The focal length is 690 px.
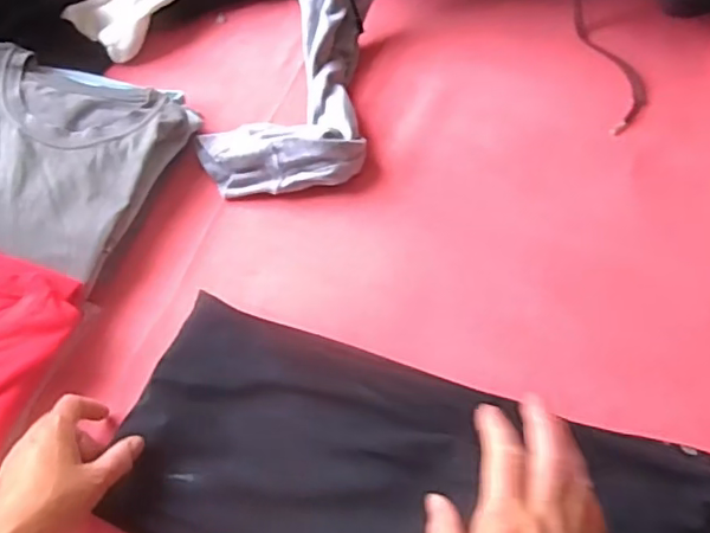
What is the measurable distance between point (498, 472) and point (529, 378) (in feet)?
0.50

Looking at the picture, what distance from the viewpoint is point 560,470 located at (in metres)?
0.45

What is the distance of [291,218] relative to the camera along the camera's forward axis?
677 millimetres

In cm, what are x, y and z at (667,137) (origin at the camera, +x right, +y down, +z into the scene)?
(30.4, -13.3, 76.3)

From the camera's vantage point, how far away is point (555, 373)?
1.967 feet

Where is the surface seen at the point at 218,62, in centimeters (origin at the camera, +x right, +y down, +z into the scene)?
(-16.4, -24.4, 79.4)

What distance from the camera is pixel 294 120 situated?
29.05 inches

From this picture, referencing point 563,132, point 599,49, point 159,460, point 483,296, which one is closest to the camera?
point 159,460

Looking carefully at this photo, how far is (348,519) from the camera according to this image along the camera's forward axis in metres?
0.51

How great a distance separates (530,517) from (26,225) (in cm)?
46.1

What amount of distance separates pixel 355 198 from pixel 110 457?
0.35 meters

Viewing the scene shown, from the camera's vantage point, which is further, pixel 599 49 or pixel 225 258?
pixel 599 49

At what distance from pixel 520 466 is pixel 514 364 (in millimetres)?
153

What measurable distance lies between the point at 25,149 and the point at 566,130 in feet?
1.79

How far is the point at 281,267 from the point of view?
0.64 metres

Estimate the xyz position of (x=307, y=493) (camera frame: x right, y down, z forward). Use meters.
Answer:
(-0.039, 0.164, 0.521)

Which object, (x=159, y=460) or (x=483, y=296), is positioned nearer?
(x=159, y=460)

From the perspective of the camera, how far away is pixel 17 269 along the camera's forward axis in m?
0.56

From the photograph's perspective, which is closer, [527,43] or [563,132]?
[563,132]

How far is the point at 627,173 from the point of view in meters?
0.73

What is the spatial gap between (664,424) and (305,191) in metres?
0.35

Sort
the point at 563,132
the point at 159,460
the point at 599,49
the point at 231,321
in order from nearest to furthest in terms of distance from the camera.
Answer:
the point at 159,460
the point at 231,321
the point at 563,132
the point at 599,49

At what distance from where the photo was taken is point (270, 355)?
571mm
